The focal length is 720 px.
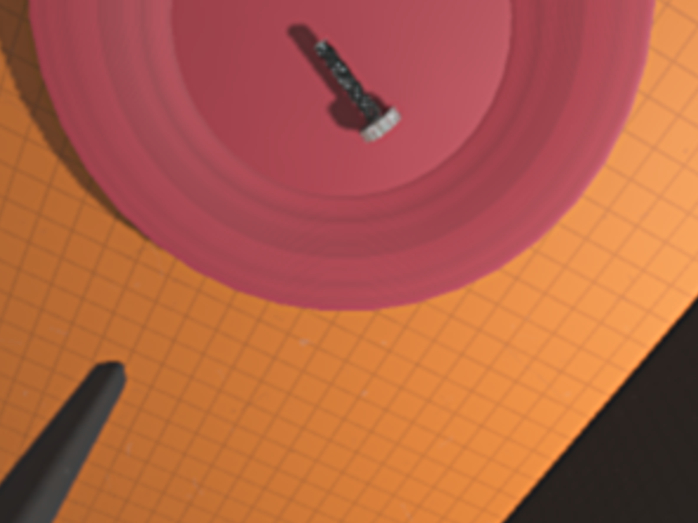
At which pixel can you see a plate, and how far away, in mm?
(416, 3), 297 mm

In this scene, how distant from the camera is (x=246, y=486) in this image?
1.359 ft

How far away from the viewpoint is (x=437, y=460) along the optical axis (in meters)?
0.399

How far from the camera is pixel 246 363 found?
37.9 centimetres

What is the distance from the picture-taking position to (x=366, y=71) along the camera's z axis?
0.309 metres

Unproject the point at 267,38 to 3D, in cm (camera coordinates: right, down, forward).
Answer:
(-3.4, -9.4, 30.6)

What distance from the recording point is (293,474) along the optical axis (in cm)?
40.9

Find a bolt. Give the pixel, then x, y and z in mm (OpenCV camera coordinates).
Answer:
(357, 95), at (3, -69, 301)

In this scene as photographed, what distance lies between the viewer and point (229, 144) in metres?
0.326

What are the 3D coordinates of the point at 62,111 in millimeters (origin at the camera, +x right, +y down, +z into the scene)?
(-121, -63, 307)

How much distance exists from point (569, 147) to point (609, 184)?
0.036 metres

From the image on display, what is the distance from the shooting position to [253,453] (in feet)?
1.325

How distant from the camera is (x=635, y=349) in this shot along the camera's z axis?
36.4 centimetres
